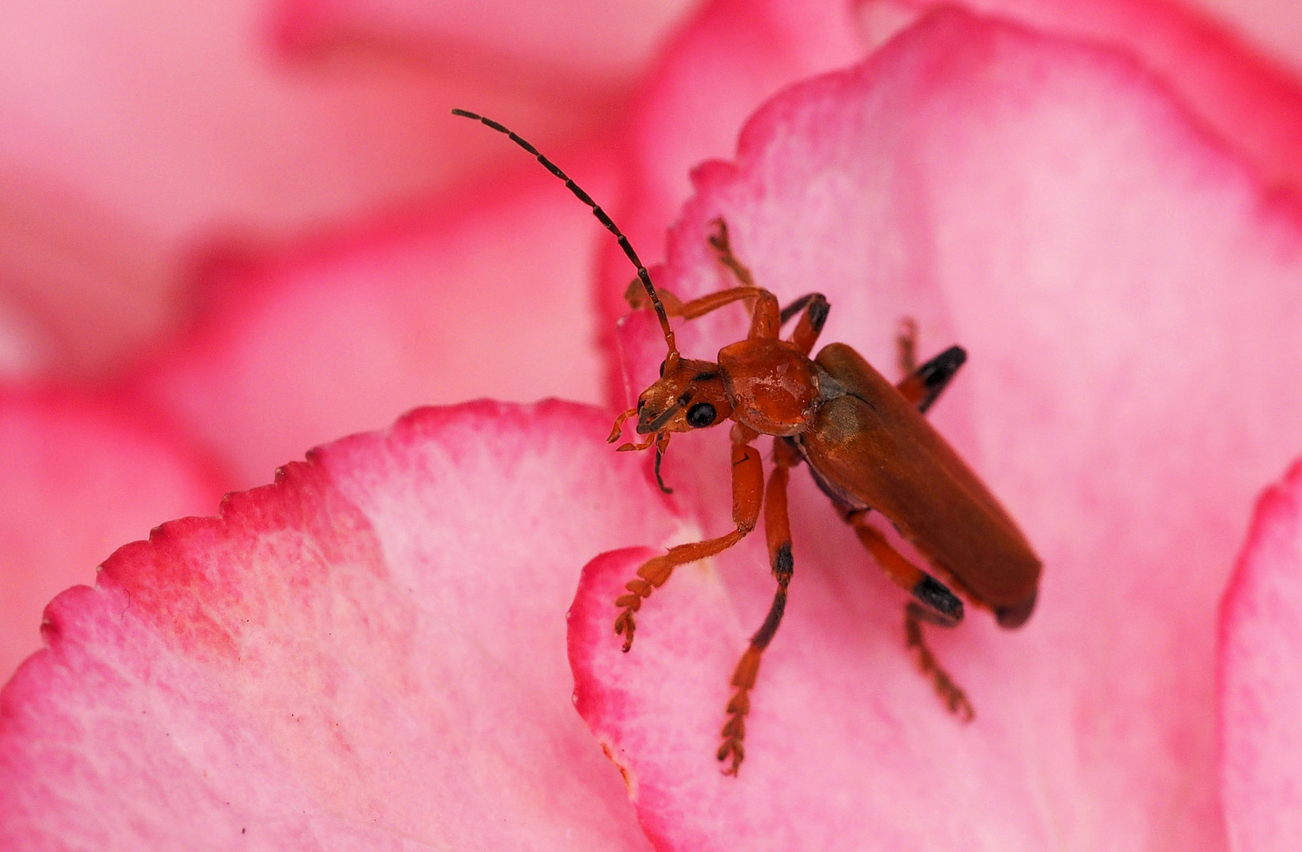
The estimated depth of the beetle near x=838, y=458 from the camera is 5.1 cm.
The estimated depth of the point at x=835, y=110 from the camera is 4.5 cm.
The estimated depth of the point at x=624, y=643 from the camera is 3.9 cm.
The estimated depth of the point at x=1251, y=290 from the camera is 4.9 cm.
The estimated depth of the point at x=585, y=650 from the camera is 3.9 cm.
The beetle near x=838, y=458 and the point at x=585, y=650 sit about 1.4 cm from each other.
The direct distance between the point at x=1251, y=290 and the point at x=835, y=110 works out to 1.2 cm.
